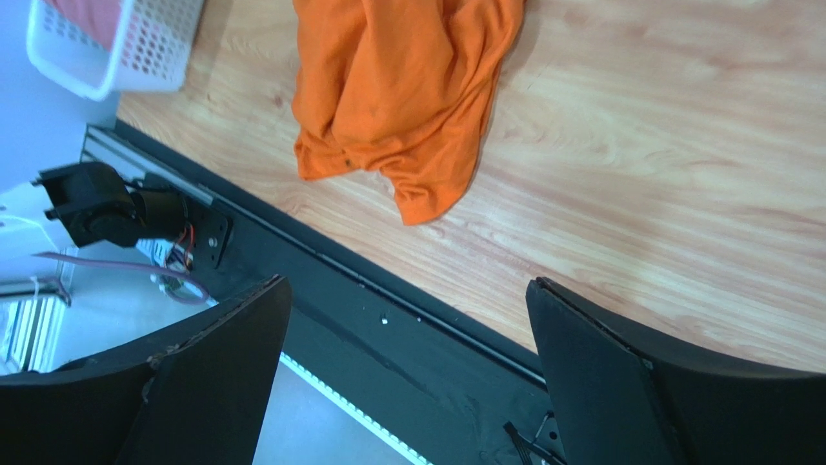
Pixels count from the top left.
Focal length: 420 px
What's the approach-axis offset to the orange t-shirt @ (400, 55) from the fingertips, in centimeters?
22.5
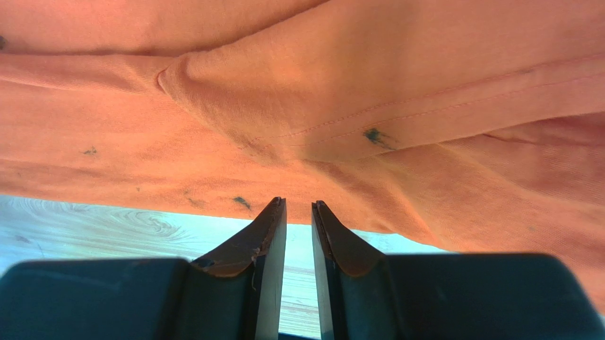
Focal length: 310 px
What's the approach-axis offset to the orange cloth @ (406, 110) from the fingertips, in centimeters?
2.4
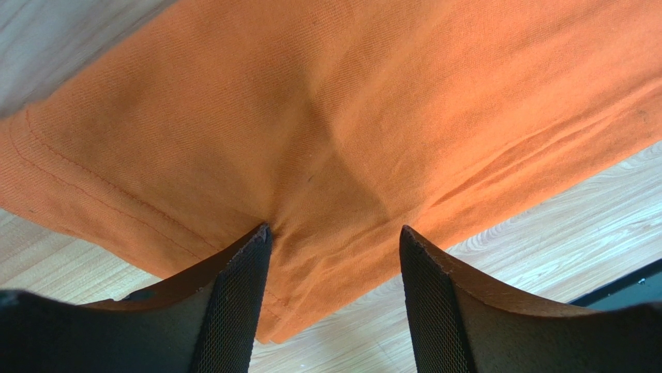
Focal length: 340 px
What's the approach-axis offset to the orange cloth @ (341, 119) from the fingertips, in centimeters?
1.7
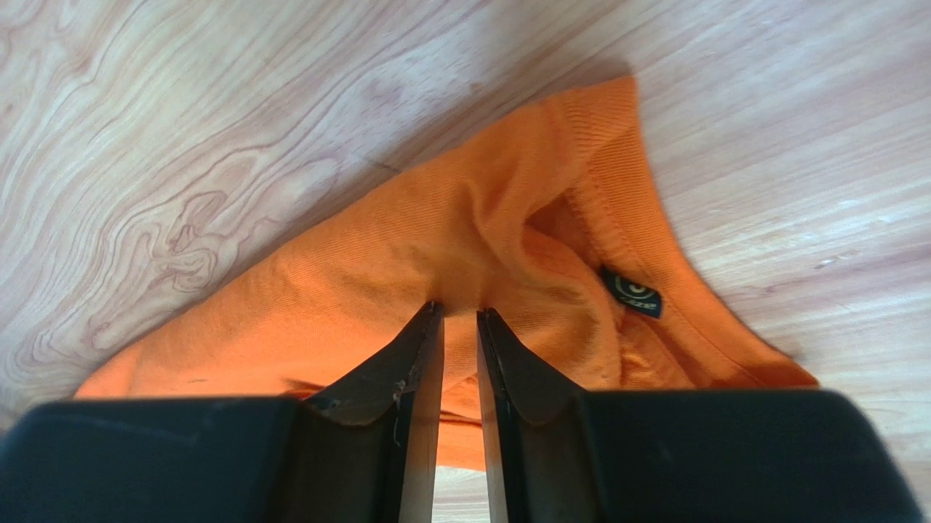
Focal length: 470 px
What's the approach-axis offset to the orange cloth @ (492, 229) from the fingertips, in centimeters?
0.7
